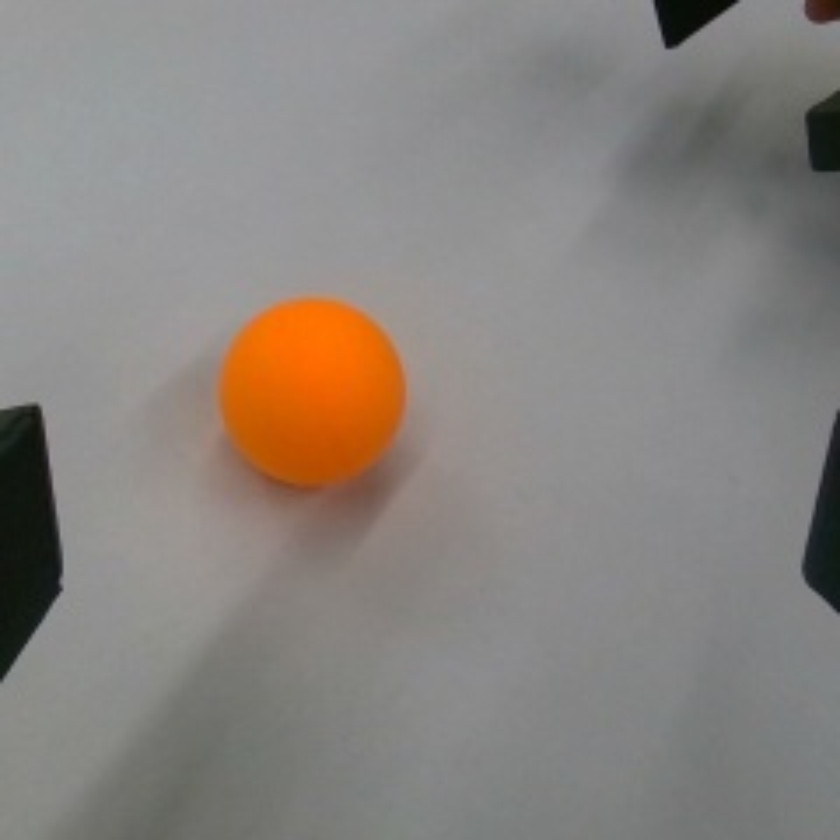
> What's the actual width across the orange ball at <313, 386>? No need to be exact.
38 millimeters
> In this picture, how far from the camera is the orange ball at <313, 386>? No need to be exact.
150 millimeters
